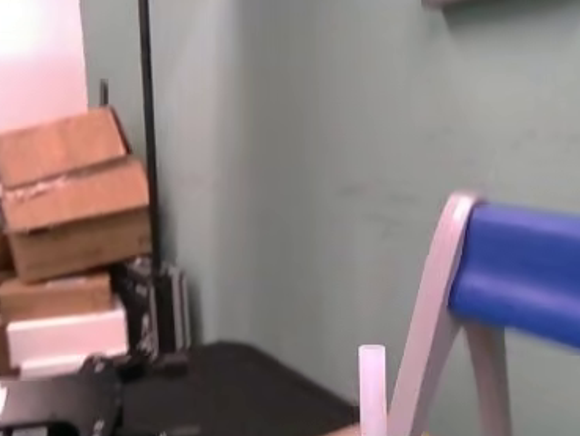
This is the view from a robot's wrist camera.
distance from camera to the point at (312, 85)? 120 cm.
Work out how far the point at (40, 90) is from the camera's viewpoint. 255 cm.
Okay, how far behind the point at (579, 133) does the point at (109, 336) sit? 105 cm.
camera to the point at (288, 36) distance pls 126 cm.
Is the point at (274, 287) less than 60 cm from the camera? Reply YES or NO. NO.
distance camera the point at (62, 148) 183 cm.
